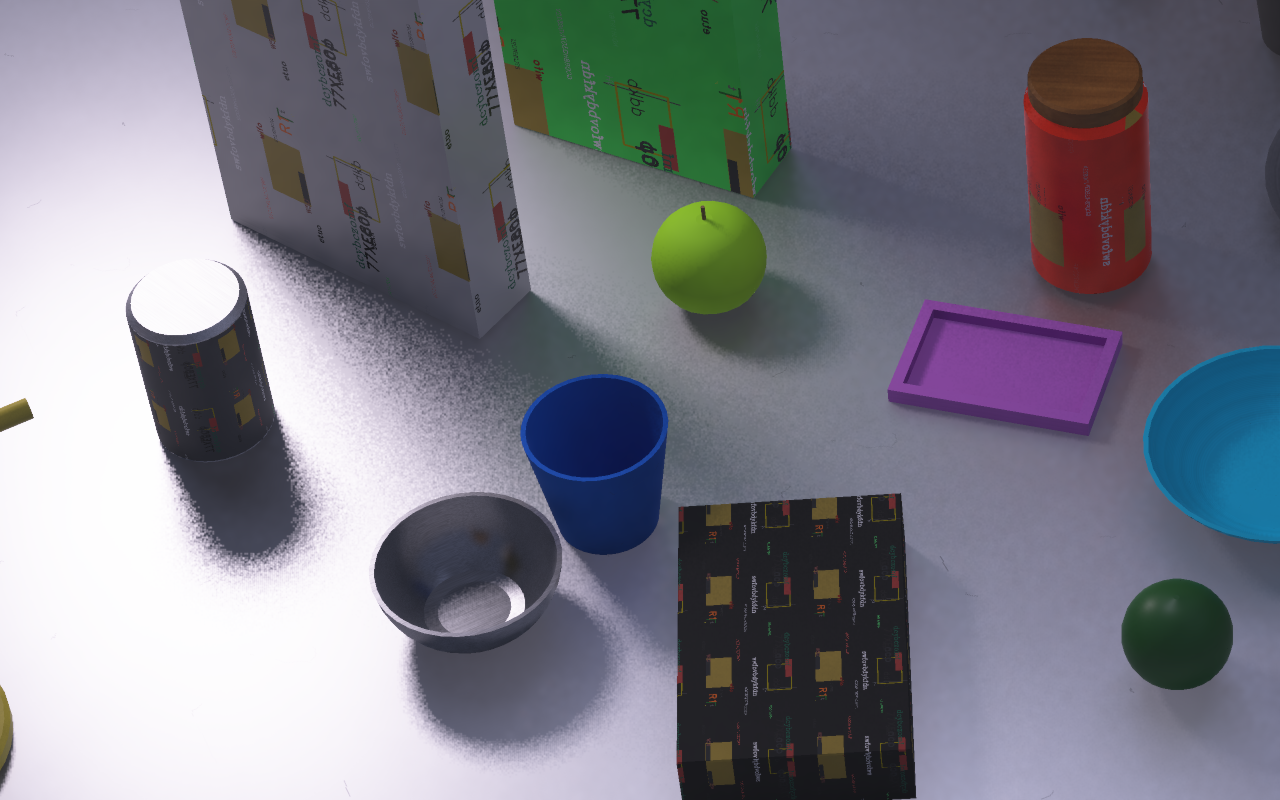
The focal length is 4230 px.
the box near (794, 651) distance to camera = 238cm.
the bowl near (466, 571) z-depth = 251cm.
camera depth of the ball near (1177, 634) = 235cm.
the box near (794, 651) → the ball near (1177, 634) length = 21cm.
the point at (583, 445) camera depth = 253cm.
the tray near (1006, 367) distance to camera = 258cm.
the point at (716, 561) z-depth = 244cm.
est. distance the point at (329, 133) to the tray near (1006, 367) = 44cm.
